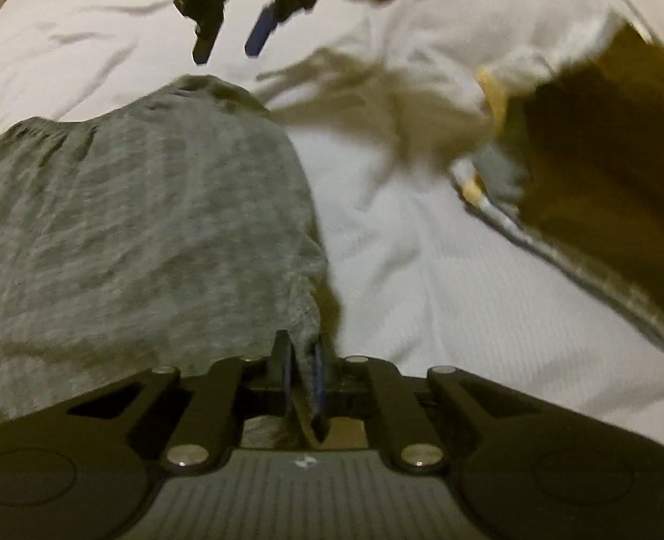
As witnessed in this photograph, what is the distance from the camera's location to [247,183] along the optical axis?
0.239 meters

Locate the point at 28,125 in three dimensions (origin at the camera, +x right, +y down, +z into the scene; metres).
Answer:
(-0.340, -0.159, 0.329)

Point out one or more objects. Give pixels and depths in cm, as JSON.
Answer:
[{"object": "grey shorts", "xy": [110, 245], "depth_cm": 23.3}, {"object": "white bed", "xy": [420, 278], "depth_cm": 20.7}]

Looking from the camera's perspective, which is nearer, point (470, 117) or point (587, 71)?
point (587, 71)

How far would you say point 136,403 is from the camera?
7.4 centimetres

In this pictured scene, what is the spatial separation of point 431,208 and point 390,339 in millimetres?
88

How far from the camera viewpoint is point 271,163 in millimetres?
247

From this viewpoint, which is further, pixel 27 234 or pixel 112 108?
pixel 112 108

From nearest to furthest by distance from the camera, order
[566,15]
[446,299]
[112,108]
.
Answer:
[446,299]
[566,15]
[112,108]

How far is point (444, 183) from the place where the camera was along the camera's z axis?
9.47 inches

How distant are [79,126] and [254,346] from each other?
30.5 cm

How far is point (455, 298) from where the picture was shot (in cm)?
19.8

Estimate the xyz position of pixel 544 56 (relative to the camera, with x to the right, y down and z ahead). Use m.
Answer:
(0.151, -0.146, 0.220)

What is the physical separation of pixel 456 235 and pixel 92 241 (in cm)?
23.6

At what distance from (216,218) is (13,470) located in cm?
19.6

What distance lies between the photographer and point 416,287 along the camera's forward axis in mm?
204

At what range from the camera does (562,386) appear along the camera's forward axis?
165 mm

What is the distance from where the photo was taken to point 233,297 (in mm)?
203
